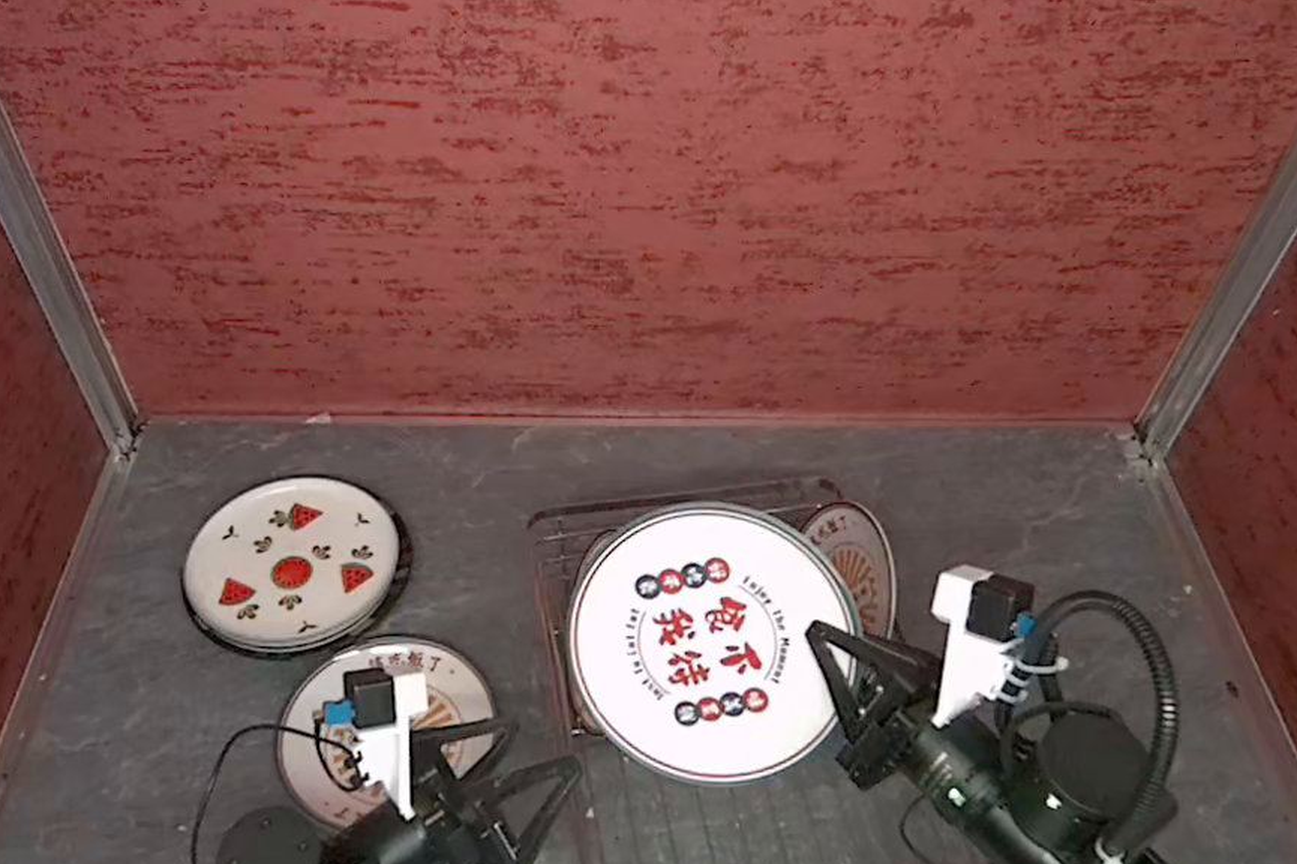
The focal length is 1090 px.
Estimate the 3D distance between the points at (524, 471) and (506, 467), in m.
0.021
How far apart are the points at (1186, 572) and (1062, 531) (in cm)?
13.7
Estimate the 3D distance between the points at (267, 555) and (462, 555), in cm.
19.5
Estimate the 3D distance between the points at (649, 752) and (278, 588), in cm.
46.6
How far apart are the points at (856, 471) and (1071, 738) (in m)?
0.673
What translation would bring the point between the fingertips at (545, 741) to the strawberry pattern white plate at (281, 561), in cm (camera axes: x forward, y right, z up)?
34.3, -27.9, 11.2
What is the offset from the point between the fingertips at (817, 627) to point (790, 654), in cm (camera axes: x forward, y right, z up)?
0.8, -1.7, -1.9
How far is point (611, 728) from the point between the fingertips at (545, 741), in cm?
5.1
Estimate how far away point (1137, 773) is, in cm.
55.8
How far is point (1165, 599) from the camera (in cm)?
110.5
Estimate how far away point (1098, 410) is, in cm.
128.3
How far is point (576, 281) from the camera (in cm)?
112.6
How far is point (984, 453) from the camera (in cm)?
123.7
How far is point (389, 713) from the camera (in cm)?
67.4
